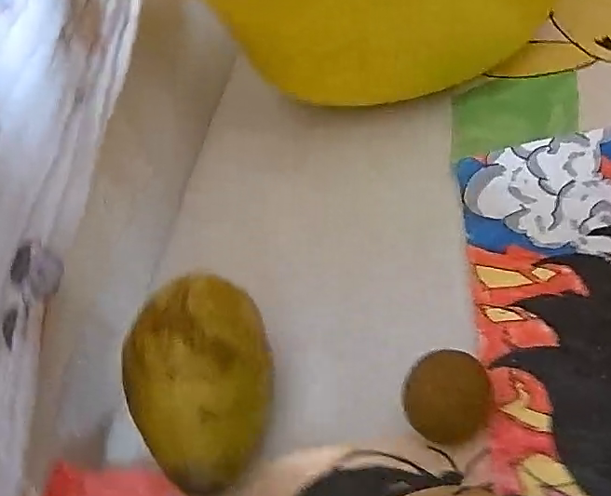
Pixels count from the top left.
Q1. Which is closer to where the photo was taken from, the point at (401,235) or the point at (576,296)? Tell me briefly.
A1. The point at (576,296), I think.

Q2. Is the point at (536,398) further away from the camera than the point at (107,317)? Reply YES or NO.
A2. NO

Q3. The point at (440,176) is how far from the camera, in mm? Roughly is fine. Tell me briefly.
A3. Approximately 291 mm.

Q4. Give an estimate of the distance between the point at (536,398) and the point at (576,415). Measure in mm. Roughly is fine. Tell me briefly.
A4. ~14 mm

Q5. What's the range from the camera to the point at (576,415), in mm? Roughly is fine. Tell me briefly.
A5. About 188 mm from the camera.

